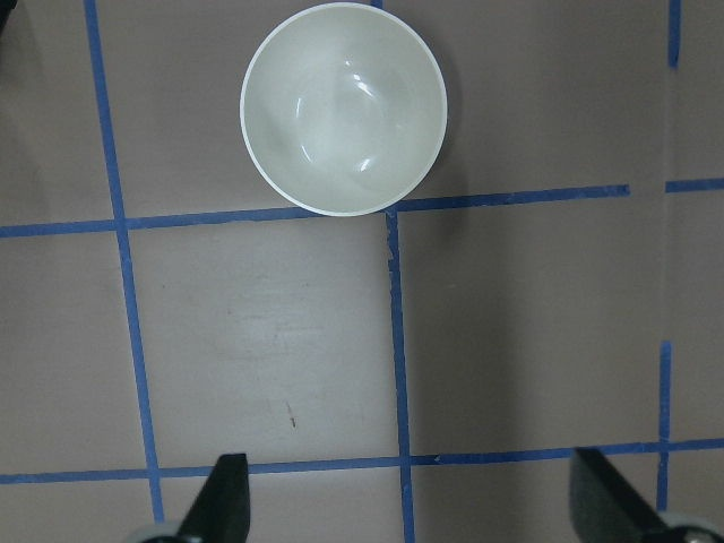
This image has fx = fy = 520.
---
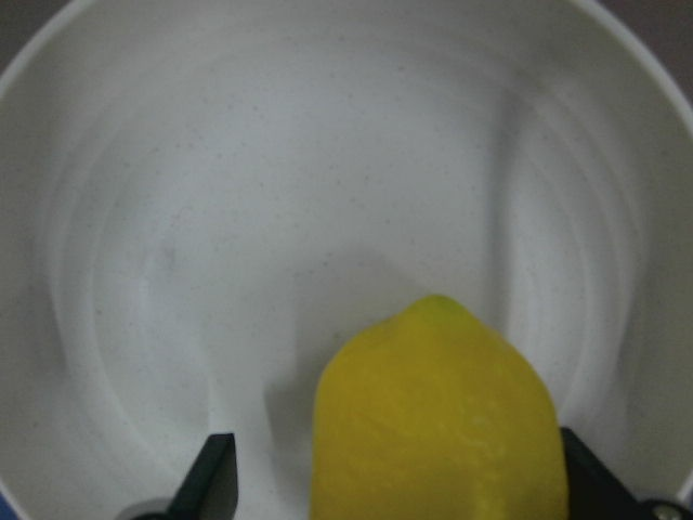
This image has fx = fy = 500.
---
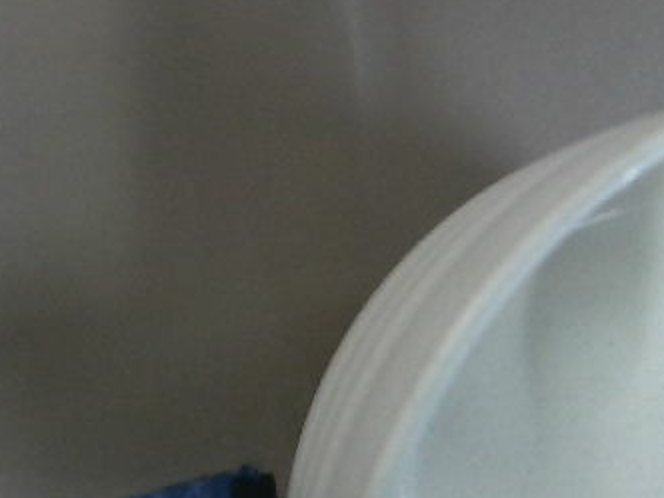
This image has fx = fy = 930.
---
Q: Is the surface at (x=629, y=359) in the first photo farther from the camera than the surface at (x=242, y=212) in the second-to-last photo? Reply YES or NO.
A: YES
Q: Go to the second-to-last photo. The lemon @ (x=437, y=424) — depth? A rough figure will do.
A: 10 cm
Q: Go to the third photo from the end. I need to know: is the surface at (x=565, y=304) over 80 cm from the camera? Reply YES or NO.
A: NO
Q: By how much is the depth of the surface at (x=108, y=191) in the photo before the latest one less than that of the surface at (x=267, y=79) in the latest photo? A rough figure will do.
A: 4 cm
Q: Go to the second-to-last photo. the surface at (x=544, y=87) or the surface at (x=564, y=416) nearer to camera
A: the surface at (x=544, y=87)
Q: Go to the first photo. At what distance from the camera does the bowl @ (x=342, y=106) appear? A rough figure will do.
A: 44 cm
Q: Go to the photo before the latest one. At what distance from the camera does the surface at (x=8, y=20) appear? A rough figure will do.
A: 13 cm
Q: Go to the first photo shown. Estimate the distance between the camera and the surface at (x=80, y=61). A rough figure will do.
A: 45 cm
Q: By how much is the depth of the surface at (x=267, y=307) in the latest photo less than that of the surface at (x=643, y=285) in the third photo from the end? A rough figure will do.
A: 28 cm
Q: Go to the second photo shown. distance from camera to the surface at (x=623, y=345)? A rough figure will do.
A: 14 cm
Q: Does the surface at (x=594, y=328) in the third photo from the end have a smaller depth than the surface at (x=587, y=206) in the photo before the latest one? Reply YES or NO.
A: NO
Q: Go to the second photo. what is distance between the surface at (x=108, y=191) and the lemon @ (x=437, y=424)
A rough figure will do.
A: 11 cm
